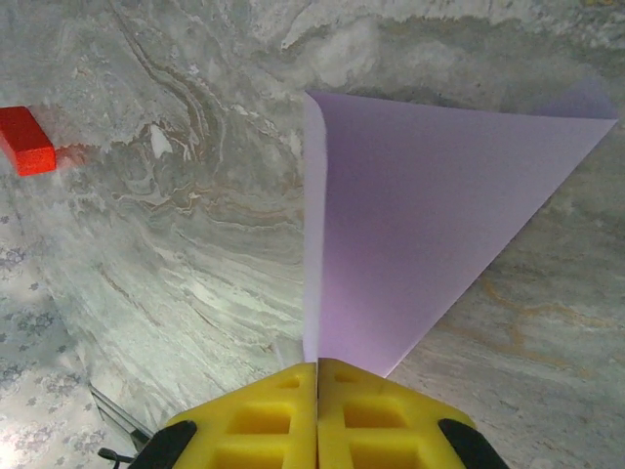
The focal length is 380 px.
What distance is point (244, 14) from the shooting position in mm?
137

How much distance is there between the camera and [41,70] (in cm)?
29.7

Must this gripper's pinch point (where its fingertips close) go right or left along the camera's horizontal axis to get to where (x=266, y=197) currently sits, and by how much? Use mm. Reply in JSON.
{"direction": "left", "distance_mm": 22}

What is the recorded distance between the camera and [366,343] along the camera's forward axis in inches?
5.63

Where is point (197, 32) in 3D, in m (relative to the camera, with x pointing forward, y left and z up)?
(0.158, 0.048, 0.084)

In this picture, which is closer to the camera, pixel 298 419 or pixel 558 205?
pixel 298 419

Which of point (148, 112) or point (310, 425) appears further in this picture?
point (148, 112)

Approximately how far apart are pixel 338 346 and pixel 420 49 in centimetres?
10.8

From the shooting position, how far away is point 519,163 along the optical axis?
0.092m

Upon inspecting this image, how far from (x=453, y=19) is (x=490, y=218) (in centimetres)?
5.1

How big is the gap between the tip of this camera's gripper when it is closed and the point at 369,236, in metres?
0.051

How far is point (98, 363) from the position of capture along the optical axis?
0.545 m

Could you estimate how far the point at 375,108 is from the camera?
113mm

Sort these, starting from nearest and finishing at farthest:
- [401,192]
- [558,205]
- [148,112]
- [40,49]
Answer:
[558,205], [401,192], [148,112], [40,49]

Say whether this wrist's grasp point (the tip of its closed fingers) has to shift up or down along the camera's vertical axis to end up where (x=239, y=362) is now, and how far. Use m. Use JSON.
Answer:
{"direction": "down", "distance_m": 0.043}

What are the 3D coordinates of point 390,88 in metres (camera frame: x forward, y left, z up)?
(0.110, -0.022, 0.042)

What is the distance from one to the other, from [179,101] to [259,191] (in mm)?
64

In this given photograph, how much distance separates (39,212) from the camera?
47.0 centimetres

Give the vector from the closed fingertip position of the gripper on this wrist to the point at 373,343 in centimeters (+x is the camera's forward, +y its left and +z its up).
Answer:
(4.8, -2.1, -0.5)

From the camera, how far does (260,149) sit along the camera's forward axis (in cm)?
15.7

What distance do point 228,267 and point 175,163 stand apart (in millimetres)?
63

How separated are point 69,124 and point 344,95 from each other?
268mm

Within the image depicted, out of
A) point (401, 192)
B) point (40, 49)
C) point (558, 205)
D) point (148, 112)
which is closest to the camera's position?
point (558, 205)

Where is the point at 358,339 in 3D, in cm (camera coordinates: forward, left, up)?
(14.5, -1.7, -4.0)

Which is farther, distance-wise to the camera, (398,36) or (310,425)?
(398,36)

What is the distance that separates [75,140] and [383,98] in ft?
0.921

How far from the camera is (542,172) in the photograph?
9.0cm
